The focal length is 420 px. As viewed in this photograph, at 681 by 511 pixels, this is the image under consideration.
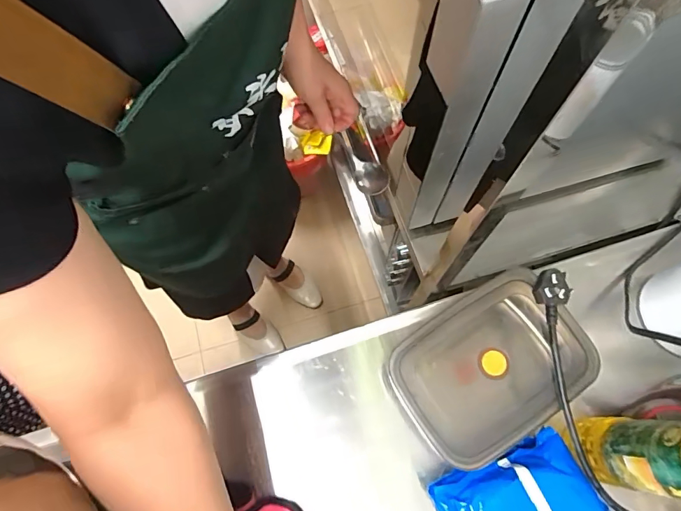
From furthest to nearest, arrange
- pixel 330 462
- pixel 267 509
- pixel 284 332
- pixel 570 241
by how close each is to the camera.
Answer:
pixel 284 332 → pixel 570 241 → pixel 330 462 → pixel 267 509

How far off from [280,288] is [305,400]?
2.088 ft

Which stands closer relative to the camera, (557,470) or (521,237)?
(557,470)

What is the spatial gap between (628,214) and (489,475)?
59.1cm

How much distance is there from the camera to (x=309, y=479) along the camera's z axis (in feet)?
2.087

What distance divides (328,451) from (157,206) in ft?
1.454

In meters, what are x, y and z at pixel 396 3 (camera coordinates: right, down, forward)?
(0.098, -0.443, 0.741)

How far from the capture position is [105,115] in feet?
0.683

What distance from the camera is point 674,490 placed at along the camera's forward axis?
0.960 ft

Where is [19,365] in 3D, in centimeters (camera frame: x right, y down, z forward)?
(-17.5, 6.0, 23.0)

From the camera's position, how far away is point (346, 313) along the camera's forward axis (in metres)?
1.286

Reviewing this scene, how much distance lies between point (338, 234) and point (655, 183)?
875mm

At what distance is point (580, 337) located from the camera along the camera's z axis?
41.2cm

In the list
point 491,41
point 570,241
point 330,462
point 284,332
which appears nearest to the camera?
point 491,41

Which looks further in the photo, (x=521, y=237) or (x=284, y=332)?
(x=284, y=332)

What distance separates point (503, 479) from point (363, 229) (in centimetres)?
91.4

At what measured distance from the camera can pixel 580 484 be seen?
371mm

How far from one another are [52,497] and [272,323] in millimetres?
1018

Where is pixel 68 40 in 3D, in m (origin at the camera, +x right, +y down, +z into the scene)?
(-0.114, -0.090, 0.177)

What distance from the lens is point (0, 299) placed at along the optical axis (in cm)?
19.3

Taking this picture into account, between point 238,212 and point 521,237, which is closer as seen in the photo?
point 238,212

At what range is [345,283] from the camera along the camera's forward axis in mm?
1350

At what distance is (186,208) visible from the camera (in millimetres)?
573
